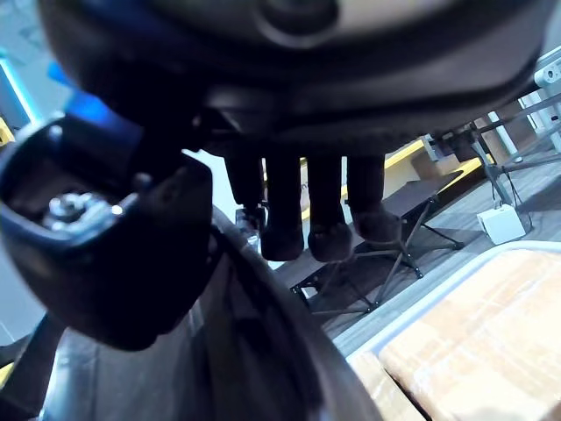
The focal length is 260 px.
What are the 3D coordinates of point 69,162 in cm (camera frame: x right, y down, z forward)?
(-5.0, -1.2, 6.1)

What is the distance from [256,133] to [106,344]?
6.4 cm

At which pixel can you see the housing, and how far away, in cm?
(218,351), 7.6 cm

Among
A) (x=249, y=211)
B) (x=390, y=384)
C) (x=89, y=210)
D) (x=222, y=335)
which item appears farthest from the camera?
(x=390, y=384)

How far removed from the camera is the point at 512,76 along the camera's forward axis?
5.4cm

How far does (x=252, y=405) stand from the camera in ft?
0.22

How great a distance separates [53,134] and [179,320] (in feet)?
0.19

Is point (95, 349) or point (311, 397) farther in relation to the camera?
point (95, 349)

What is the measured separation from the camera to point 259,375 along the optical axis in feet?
0.22

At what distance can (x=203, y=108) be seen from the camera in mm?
56

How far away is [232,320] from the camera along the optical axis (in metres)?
0.08

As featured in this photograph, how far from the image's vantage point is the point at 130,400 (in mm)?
81

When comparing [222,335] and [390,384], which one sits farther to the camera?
[390,384]

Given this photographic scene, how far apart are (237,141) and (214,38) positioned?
0.03m

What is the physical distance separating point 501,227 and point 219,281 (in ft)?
5.70

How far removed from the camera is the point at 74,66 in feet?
0.17

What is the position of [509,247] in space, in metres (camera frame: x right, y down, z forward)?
(0.298, 0.042, 0.356)

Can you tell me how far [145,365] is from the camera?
0.08m
